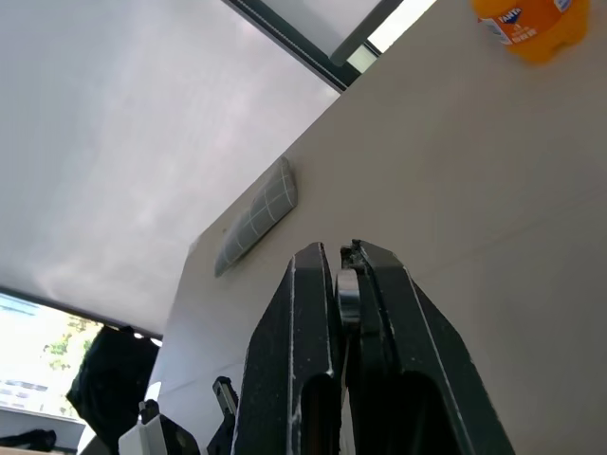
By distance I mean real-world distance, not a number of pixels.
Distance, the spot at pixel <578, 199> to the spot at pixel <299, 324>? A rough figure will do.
I get 25 centimeters.
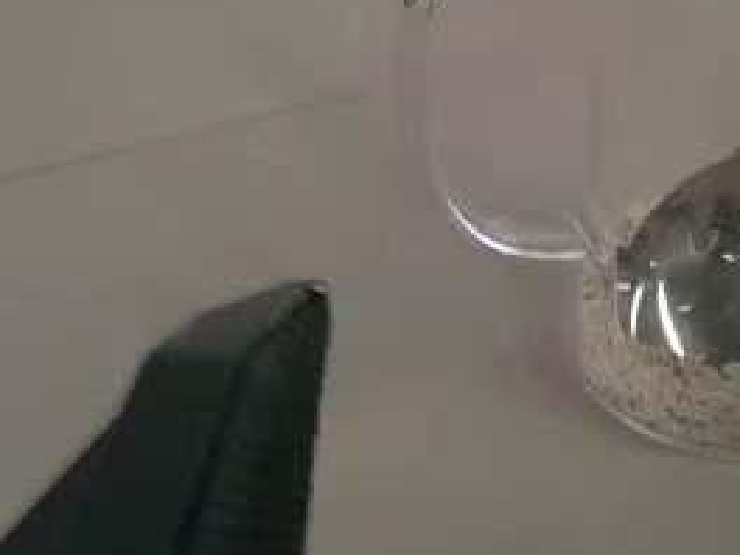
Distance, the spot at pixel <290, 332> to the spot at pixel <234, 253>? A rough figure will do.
I get 15 centimeters.
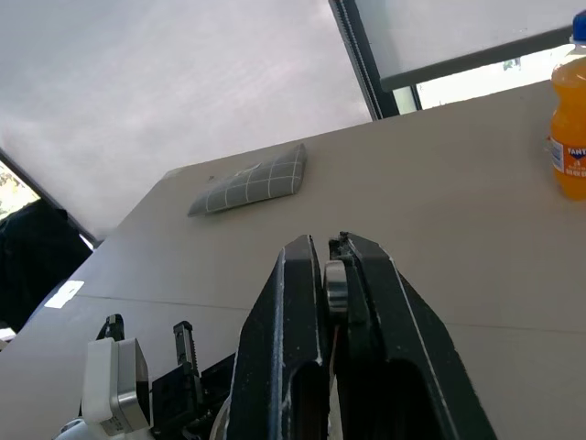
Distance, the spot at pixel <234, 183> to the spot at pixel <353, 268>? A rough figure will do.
I get 59 centimeters.
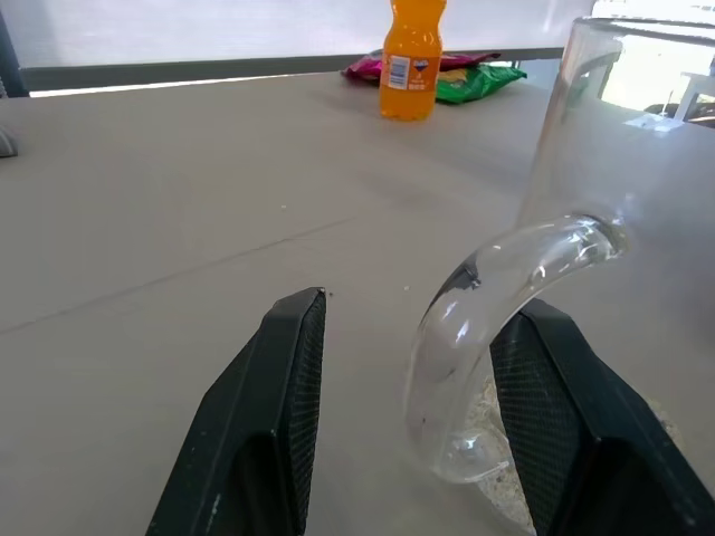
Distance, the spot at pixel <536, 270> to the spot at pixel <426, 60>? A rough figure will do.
I get 43 centimeters.
